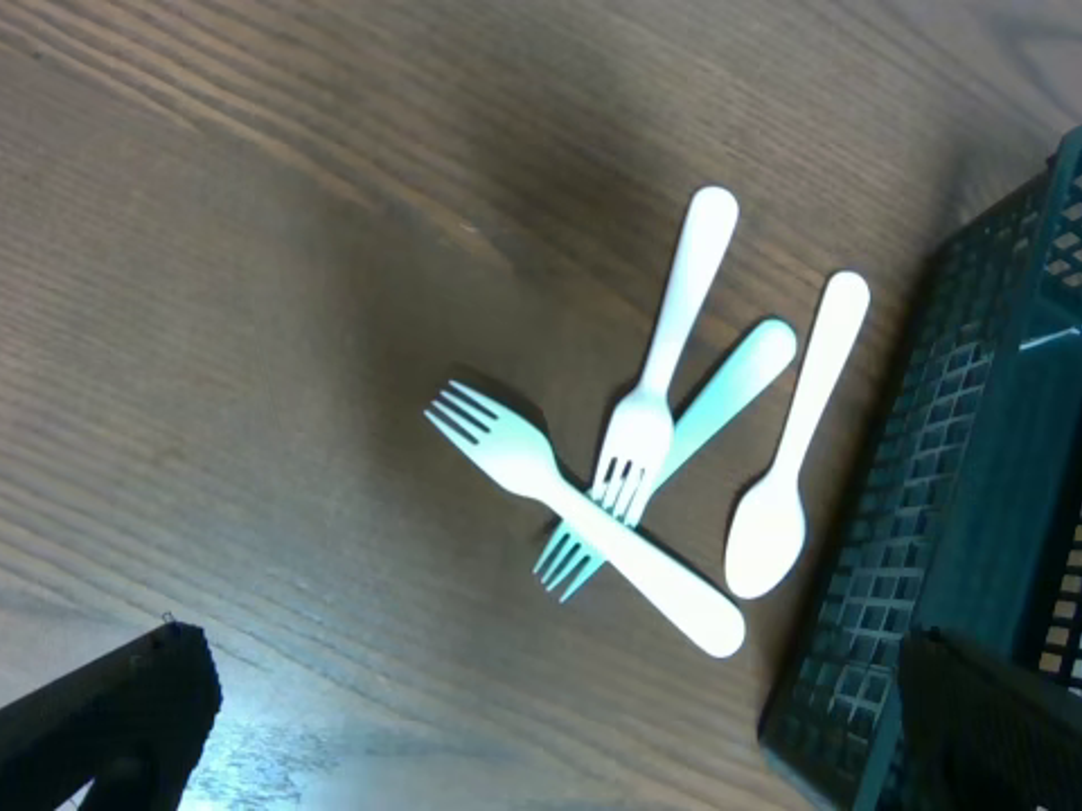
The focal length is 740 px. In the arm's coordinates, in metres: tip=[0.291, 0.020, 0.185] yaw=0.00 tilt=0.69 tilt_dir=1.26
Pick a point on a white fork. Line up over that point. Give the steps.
White fork: at (641, 424)
Spot straight below the gripper: (418, 588)
Offset right in the picture: about 0.085 m
Offset up in the picture: about 0.066 m
Picture right, in the arm's axes = (cos(yaw), sin(yaw)) = (cos(0.00), sin(0.00)) = (1.000, 0.000)
Picture up, in the arm's axes = (-sin(yaw), cos(yaw)) = (0.000, 1.000)
Move = offset right * picture right + offset up * picture up = 0.085 * (1.000, 0.000) + 0.066 * (0.000, 1.000) = (0.085, 0.066) m
New position = tip + move = (0.291, 0.020) + (0.085, 0.066) = (0.376, 0.086) m
Distance to move = sqrt(0.085^2 + 0.066^2) = 0.108 m
Already lined up (within 0.02 m)? 0.108 >= 0.02, so no
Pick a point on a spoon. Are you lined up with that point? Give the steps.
Spoon: at (765, 528)
Spot straight below the gripper: (418, 588)
Offset right in the picture: about 0.144 m
Offset up in the picture: about 0.025 m
Picture right, in the arm's axes = (cos(yaw), sin(yaw)) = (cos(0.00), sin(0.00)) = (1.000, 0.000)
Picture up, in the arm's axes = (-sin(yaw), cos(yaw)) = (0.000, 1.000)
Move = offset right * picture right + offset up * picture up = 0.144 * (1.000, 0.000) + 0.025 * (0.000, 1.000) = (0.144, 0.025) m
New position = tip + move = (0.291, 0.020) + (0.144, 0.025) = (0.435, 0.045) m
Distance to move = sqrt(0.144^2 + 0.025^2) = 0.146 m
Lined up (within 0.02 m)? 0.146 >= 0.02, so no
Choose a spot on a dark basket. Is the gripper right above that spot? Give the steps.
Dark basket: at (1051, 528)
Spot straight below the gripper: (418, 588)
Offset right in the picture: about 0.290 m
Offset up in the picture: about 0.027 m
Picture right, in the arm's axes = (cos(yaw), sin(yaw)) = (cos(0.00), sin(0.00)) = (1.000, 0.000)
Picture up, in the arm's axes = (-sin(yaw), cos(yaw)) = (0.000, 1.000)
Move = offset right * picture right + offset up * picture up = 0.290 * (1.000, 0.000) + 0.027 * (0.000, 1.000) = (0.290, 0.027) m
New position = tip + move = (0.291, 0.020) + (0.290, 0.027) = (0.581, 0.047) m
Distance to move = sqrt(0.290^2 + 0.027^2) = 0.291 m
Lined up (within 0.02 m)? 0.291 >= 0.02, so no
